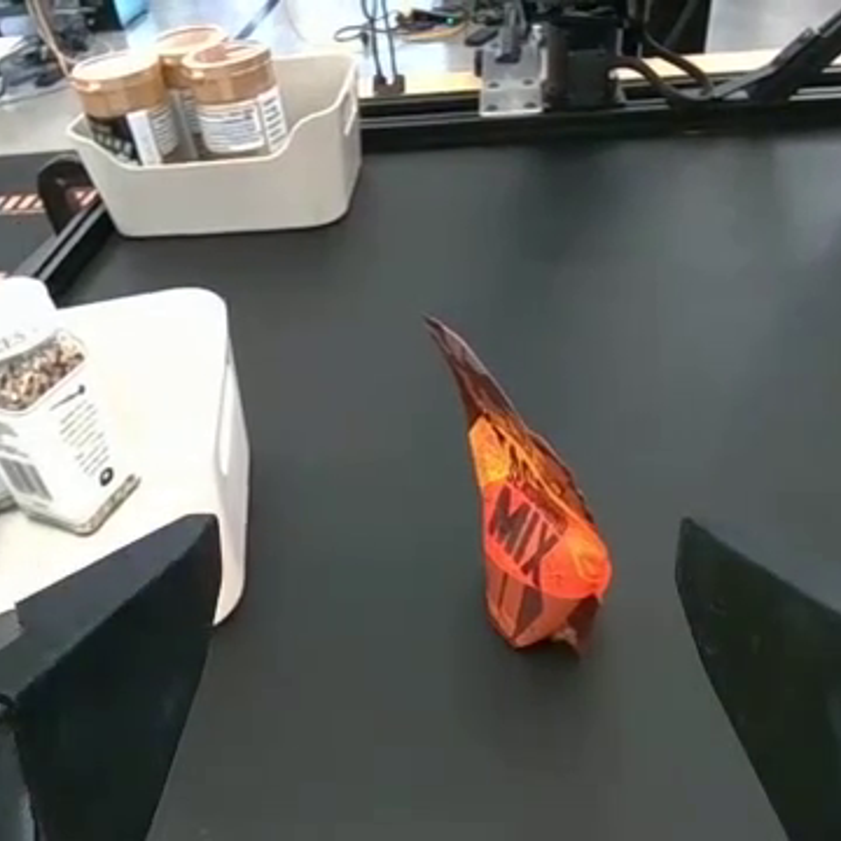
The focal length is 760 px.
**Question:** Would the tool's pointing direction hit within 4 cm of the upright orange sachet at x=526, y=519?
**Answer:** No

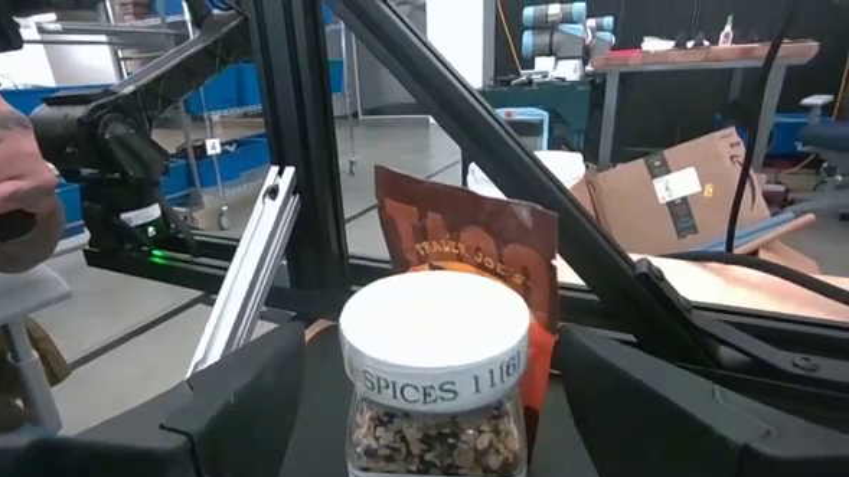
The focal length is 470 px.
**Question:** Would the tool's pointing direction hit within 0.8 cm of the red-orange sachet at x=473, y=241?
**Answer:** No

